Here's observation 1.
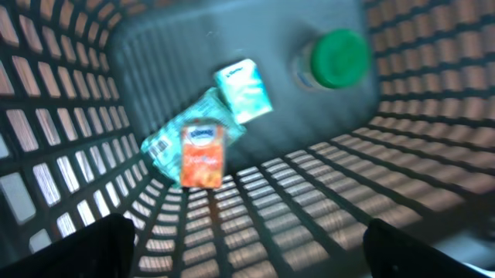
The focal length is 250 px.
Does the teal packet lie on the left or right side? left
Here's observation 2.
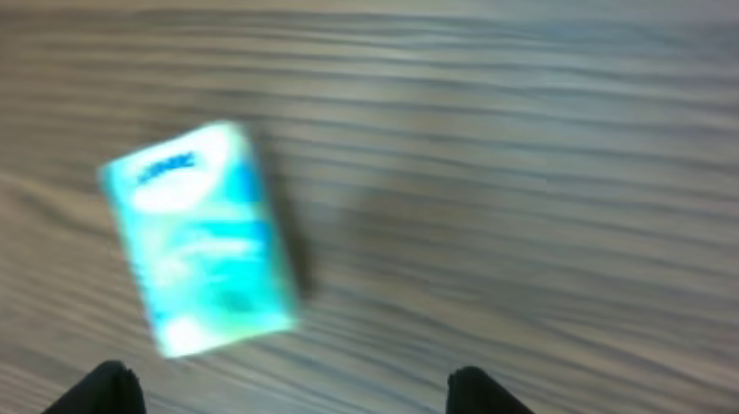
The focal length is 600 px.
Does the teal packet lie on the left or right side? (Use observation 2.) left
